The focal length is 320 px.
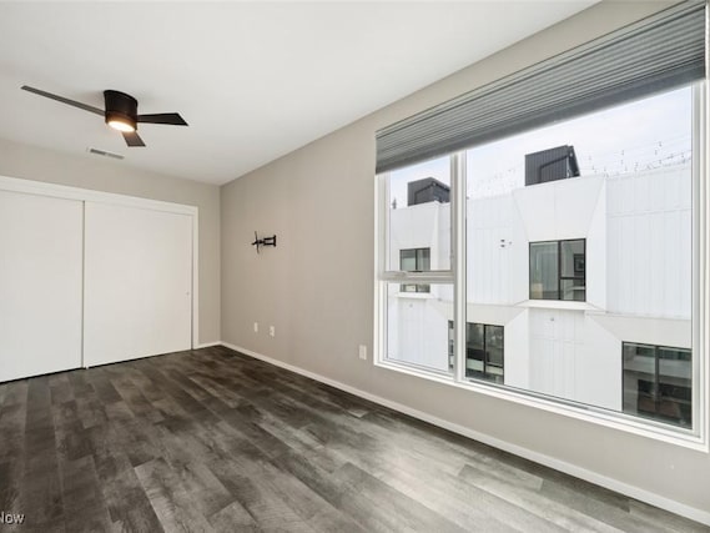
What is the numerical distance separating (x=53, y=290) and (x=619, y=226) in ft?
17.3

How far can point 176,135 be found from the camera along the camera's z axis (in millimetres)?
3261

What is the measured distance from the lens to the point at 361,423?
94.8 inches

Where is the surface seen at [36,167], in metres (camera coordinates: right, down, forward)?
(-3.56, -1.10, 3.54)

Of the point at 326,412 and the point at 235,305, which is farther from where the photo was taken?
the point at 235,305

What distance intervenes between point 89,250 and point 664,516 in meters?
5.44

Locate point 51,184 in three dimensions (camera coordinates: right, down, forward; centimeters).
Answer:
(-346, -94, 361)

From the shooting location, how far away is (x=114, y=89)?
2.41 meters

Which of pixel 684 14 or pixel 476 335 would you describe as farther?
pixel 476 335

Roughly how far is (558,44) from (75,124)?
399cm

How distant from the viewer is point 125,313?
13.6 ft

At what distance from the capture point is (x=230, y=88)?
8.03 ft

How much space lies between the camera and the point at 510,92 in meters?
2.05

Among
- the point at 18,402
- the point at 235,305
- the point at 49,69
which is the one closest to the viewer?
the point at 49,69

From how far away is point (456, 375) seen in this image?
2341mm

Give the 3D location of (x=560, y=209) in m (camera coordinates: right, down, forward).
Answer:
(1.28, -0.36, 1.98)

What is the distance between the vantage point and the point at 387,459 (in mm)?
1948

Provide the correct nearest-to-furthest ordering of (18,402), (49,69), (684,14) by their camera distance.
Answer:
(684,14) < (49,69) < (18,402)

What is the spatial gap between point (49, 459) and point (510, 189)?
341 cm

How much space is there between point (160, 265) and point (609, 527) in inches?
199

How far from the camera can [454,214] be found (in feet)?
7.82

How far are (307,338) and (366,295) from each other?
3.31 ft
